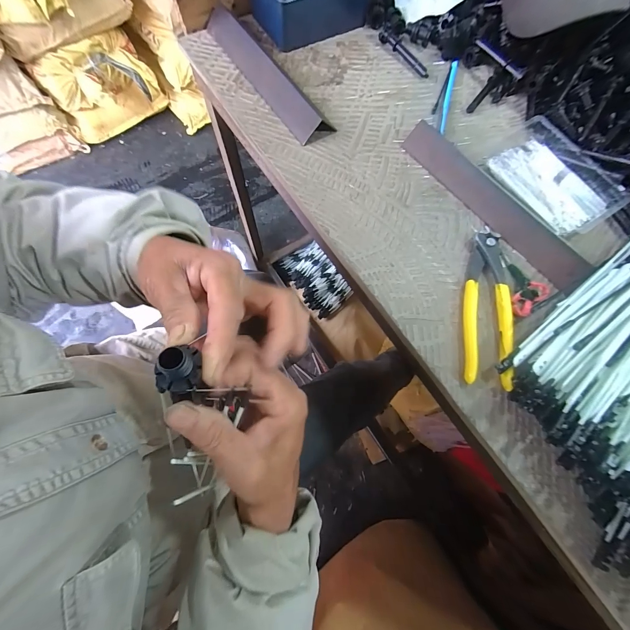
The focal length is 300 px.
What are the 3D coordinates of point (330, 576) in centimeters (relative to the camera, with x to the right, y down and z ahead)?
(3.6, 61.6, 70.8)

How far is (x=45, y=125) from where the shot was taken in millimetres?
1231

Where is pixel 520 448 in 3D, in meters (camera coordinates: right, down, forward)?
(0.185, 0.121, 0.271)

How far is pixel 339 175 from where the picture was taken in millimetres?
355

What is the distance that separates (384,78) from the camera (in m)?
0.41

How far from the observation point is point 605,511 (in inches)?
9.68

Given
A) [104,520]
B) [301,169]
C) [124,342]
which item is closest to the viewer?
[104,520]

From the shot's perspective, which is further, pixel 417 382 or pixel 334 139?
pixel 417 382

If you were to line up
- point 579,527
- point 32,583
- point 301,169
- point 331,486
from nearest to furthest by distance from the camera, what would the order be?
point 32,583
point 579,527
point 301,169
point 331,486

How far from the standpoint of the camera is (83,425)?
19.8cm

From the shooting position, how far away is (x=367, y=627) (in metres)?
0.53

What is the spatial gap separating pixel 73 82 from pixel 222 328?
1.65 m

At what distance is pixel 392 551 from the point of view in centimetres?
73.3

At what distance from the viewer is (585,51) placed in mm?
399

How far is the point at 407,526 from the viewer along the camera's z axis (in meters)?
0.89

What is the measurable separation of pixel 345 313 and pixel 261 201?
0.69 m

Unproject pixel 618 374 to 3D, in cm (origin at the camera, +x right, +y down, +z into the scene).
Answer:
(24.2, 4.8, 23.9)

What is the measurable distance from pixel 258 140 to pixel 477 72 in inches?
13.51

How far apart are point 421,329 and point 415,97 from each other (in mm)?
330

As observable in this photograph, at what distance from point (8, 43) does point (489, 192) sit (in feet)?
5.55

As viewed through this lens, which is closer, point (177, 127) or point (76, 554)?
point (76, 554)

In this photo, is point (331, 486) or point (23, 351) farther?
point (331, 486)

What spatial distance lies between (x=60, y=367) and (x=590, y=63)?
663 mm
